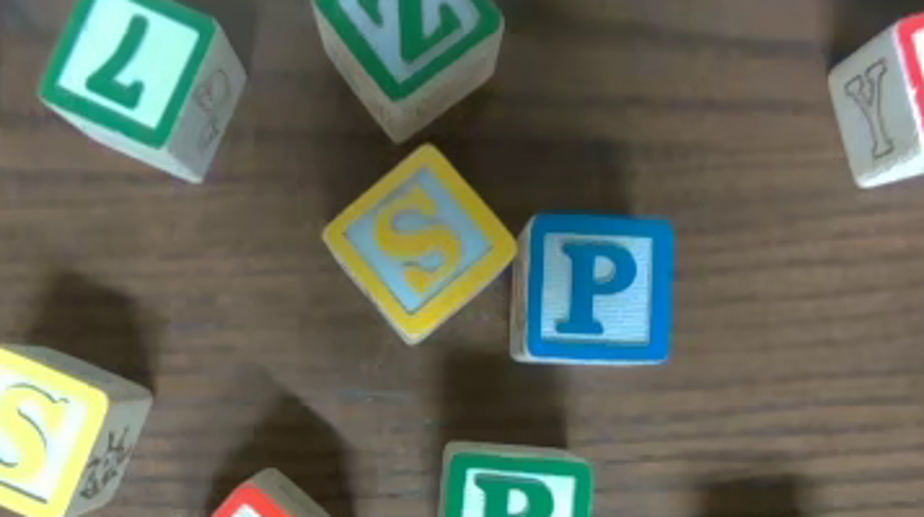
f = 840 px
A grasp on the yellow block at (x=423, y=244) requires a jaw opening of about three centimetres.
